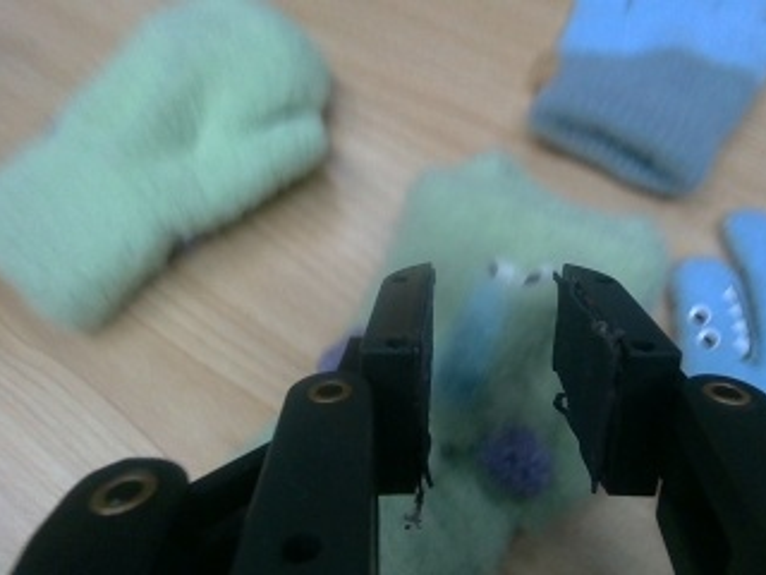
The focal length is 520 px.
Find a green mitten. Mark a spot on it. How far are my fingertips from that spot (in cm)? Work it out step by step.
Where the fingertips would meet: pixel (485, 317), depth ≈ 11.2 cm
Green mitten: pixel (190, 132), depth ≈ 15.1 cm
Ahead = object depth - fingertip depth = 15.1 - 11.2 = 3.9 cm
Right of the fingertips ≈ -8.3 cm
Down from the fingertips ≈ -5.1 cm
Distance = √(ahead² + right² + down²) = √(3.9² + (-8.3)² + (-5.1)²) = 10.5 cm
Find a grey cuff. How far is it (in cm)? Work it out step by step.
Location: (640, 113)
Opposite edges: (561, 67), (721, 143)
Span in the image = √((721 - 561)² + (143 - 67)²) = 177 px
Actual span ≈ 5.8 cm
Distance = focal length × actual span / span in the image = 520 × 5.8 / 177 = 17.0 cm
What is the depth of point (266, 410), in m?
0.132
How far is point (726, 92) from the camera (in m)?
0.174
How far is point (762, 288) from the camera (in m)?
0.143
